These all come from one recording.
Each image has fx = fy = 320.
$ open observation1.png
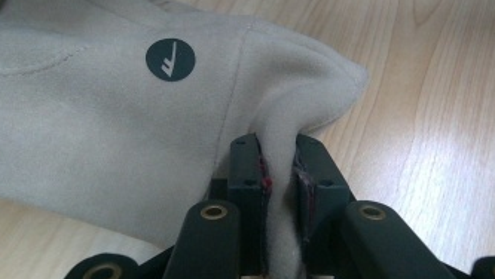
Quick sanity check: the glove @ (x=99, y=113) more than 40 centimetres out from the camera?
No.
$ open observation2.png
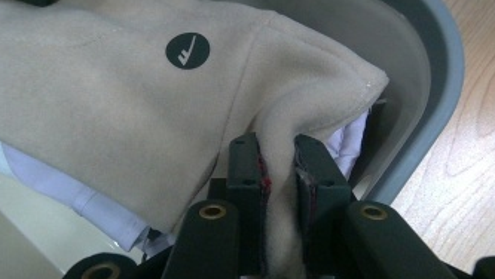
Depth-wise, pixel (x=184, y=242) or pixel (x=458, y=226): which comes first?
Pixel (x=184, y=242).
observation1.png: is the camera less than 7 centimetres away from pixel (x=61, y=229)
No.
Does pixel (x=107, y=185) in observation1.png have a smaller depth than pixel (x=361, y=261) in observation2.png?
No.
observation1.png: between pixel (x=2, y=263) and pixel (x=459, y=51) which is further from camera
Pixel (x=459, y=51).
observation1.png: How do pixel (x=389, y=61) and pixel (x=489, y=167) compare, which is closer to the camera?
Pixel (x=489, y=167).
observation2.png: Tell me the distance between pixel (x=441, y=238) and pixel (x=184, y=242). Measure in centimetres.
15.1 centimetres.
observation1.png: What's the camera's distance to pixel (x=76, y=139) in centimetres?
14.6 centimetres.
